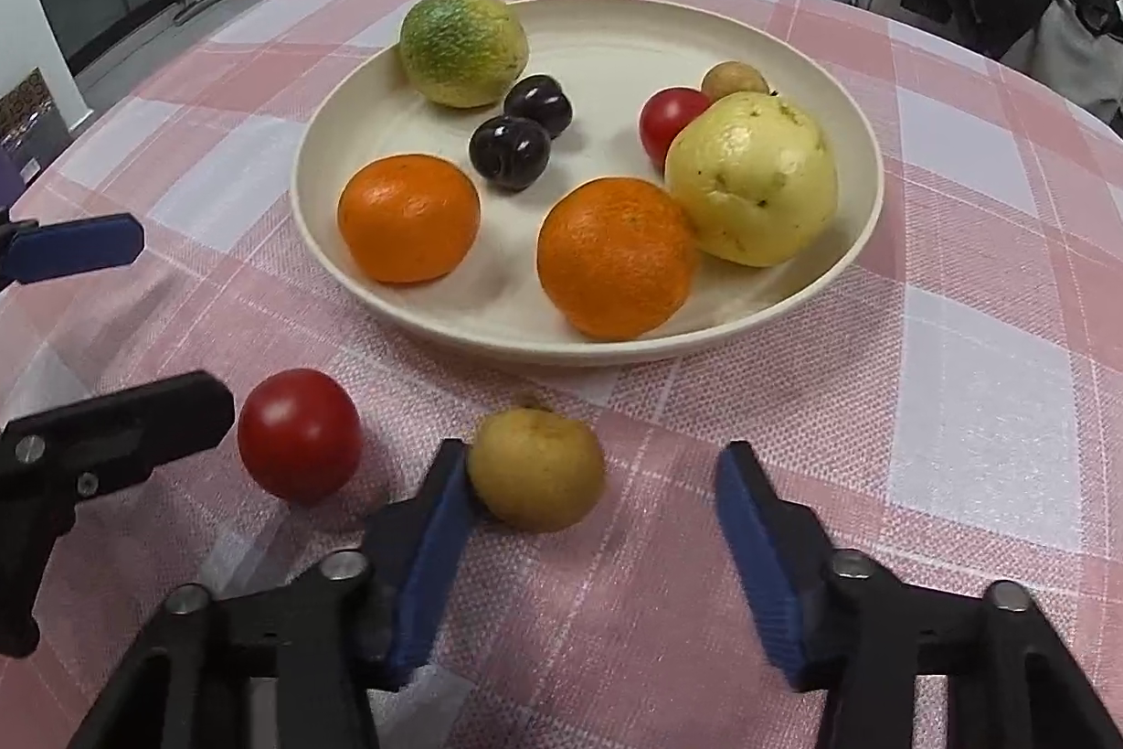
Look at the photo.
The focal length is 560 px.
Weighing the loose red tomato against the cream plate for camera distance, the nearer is the loose red tomato.
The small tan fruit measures 1.1 inches across.
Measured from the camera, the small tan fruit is 4.1 inches away.
